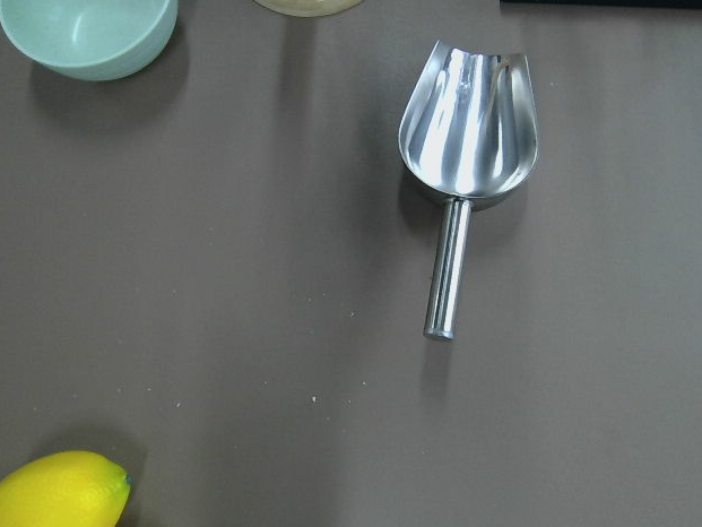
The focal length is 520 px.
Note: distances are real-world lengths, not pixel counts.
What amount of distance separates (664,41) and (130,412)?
1.633 ft

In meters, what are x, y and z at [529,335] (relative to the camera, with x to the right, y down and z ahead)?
(0.127, 0.051, 0.372)

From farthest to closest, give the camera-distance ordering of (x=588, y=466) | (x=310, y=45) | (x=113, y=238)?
(x=310, y=45), (x=113, y=238), (x=588, y=466)

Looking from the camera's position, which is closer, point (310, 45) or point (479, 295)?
point (479, 295)

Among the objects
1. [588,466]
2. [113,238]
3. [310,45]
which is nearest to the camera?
[588,466]

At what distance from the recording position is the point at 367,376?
372 millimetres

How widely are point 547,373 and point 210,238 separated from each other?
0.265 m

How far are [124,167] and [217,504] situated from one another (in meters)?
0.263

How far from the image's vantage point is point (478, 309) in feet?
1.238

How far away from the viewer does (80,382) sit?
0.382 metres

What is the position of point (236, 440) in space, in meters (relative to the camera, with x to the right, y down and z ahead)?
(-0.080, 0.124, 0.367)

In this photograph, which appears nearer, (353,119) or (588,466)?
(588,466)

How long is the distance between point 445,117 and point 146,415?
0.306 m

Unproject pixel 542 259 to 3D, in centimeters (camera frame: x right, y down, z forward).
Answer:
(14.0, -0.3, 38.2)

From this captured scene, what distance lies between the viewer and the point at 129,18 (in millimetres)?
435

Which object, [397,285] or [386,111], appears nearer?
[397,285]

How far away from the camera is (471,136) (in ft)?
1.251

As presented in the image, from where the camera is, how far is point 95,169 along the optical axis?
0.416m

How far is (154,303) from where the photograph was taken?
15.39 inches

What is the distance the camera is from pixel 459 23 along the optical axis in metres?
0.427

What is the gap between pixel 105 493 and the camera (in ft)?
1.069

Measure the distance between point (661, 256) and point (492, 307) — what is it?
0.129 m

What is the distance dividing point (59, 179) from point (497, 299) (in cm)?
35.3
